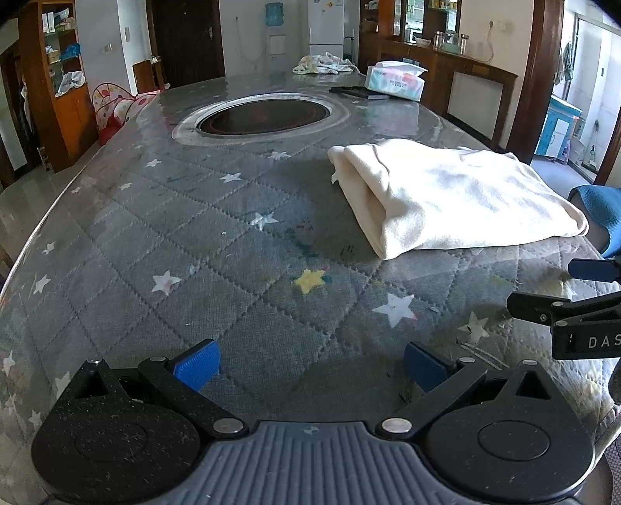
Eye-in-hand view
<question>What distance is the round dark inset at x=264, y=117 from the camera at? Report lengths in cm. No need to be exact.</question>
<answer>Around 45 cm.</answer>
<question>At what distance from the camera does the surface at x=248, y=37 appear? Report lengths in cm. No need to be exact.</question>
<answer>Around 302 cm.</answer>
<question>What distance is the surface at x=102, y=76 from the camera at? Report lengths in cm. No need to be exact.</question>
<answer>Around 213 cm.</answer>
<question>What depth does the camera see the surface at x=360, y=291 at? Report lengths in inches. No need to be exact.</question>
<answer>Around 7 in.</answer>
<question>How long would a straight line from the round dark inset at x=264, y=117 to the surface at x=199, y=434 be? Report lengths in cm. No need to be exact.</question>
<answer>Around 50 cm.</answer>
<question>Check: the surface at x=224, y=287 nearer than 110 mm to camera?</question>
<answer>No.</answer>
